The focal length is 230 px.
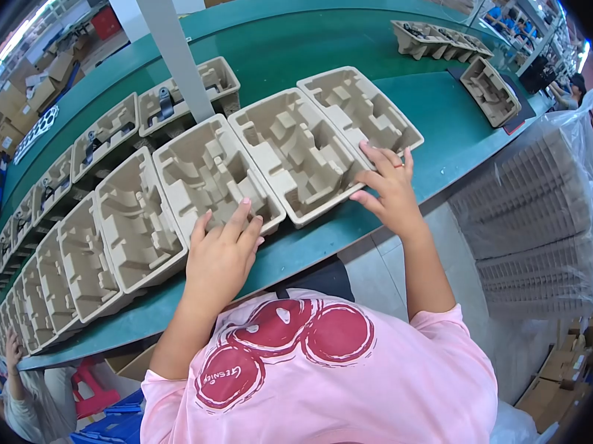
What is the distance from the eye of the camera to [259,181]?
32.1 cm

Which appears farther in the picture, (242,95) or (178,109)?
(242,95)

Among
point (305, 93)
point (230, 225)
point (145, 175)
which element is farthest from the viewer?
point (305, 93)

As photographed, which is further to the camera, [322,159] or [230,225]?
[322,159]

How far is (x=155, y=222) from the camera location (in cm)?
32.7

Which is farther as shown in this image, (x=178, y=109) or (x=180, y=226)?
(x=178, y=109)

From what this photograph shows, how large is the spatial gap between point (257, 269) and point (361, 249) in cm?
87.7

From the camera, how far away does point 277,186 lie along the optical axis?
0.316m

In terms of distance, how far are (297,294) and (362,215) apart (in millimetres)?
223

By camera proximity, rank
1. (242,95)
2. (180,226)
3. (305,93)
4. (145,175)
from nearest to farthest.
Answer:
(180,226) → (145,175) → (305,93) → (242,95)

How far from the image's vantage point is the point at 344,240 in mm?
416

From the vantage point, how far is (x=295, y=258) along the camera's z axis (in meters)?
0.402

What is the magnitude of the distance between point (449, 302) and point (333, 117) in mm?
394

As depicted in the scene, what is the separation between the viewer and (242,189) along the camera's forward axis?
35.1cm

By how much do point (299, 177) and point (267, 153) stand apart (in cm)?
12.0

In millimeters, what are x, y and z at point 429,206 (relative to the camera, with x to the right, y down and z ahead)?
(814, -95, 1215)

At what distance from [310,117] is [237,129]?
0.406 feet

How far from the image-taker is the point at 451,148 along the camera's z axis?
48.2 centimetres

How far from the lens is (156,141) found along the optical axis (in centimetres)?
45.4

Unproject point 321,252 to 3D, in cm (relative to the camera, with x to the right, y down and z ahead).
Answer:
(4.6, 5.5, 40.6)

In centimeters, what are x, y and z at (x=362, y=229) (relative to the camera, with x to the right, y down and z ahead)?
(12.6, 1.4, 42.5)

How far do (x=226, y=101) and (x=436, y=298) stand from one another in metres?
0.553

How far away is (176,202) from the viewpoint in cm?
30.6
